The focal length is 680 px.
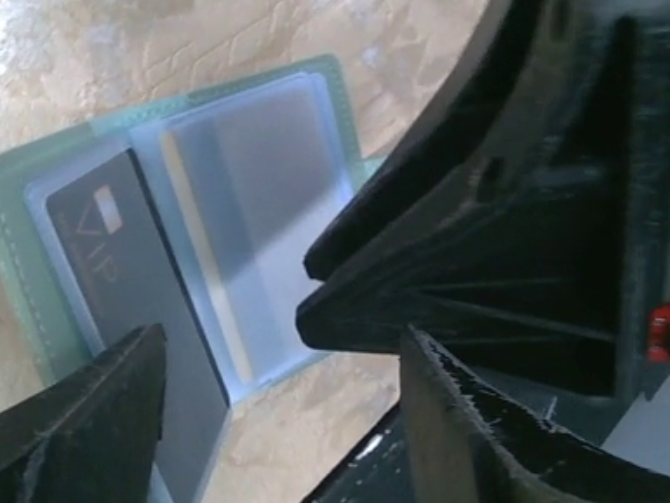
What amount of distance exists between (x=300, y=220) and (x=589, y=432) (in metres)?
0.209

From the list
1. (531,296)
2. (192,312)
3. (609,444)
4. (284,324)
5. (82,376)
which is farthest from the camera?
(609,444)

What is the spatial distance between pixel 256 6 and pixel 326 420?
0.150m

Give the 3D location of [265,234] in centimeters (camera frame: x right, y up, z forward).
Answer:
(-2.3, 0.6, 22.0)

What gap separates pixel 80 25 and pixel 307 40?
76 mm

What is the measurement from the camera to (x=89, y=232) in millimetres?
151

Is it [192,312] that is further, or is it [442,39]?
[442,39]

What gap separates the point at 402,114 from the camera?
0.259m

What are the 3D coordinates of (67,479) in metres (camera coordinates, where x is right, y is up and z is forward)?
(-0.035, -0.030, 0.088)

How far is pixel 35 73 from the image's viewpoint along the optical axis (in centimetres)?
18.2

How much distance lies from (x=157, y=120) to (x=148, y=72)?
18mm

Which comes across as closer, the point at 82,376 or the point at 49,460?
the point at 49,460

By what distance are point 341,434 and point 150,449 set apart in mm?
138

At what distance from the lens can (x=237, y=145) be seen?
20.9cm

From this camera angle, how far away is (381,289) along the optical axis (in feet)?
0.506

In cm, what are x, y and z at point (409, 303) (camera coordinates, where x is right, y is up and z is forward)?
(1.7, -1.2, 15.7)

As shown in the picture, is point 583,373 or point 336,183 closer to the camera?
point 583,373

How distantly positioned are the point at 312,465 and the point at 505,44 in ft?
0.569

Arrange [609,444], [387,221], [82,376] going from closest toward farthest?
[82,376] → [387,221] → [609,444]

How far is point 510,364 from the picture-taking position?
0.162 meters

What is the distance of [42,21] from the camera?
0.594 feet

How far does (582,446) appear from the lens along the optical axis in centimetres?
8.6

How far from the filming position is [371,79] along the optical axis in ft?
0.818
